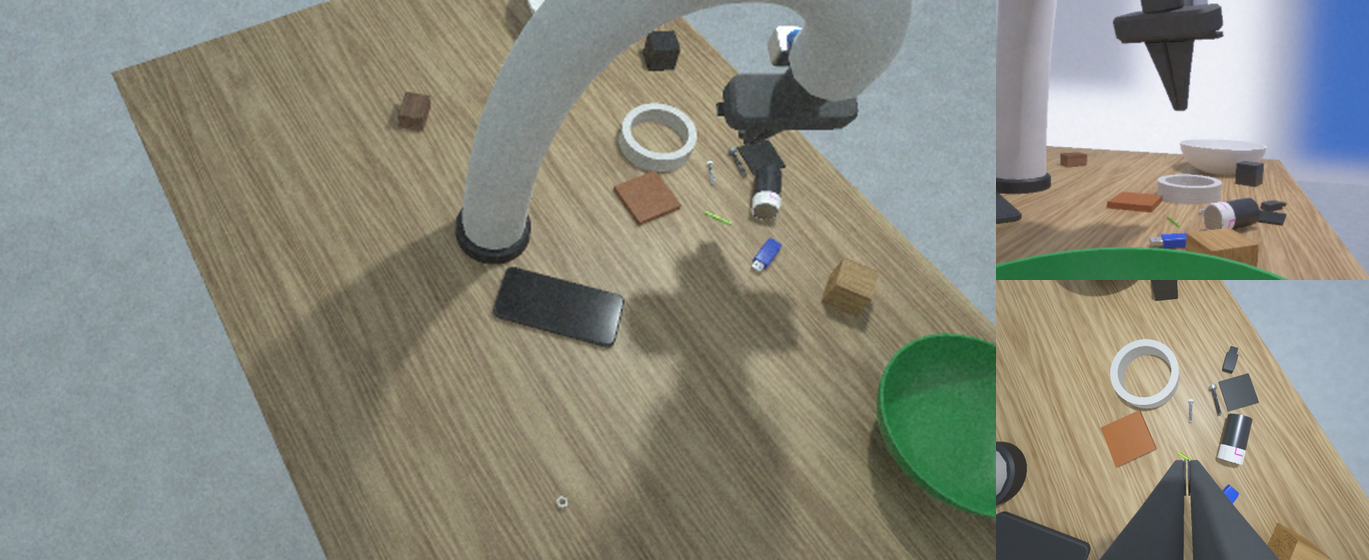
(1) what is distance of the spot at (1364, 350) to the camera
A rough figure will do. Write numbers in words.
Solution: One thousand seventy-two millimetres.
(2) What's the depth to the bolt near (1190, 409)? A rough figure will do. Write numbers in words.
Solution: Two hundred thirty-eight millimetres.
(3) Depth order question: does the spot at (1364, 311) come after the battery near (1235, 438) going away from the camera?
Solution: Yes.
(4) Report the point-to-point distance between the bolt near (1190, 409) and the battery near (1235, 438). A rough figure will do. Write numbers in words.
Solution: Seventy-five millimetres.
